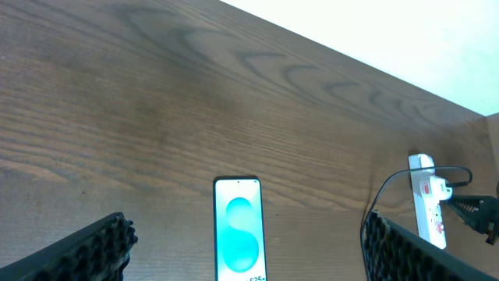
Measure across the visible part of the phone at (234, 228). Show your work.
Physical size ≈ 7.4 cm
Endpoints: (215, 229), (264, 228)
Apparent size = √((264 − 215)² + (229 − 228)²) = 49 px
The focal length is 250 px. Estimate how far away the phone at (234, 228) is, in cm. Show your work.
Depth = focal length × physical size / apparent size = 250 × 7.4 / 49 = 37.8 cm
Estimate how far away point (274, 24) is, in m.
0.51
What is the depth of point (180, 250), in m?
0.33
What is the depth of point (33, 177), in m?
0.28
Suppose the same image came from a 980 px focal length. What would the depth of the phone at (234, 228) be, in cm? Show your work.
Depth = focal length × physical size / apparent size = 980 × 7.4 / 49 = 148.0 cm
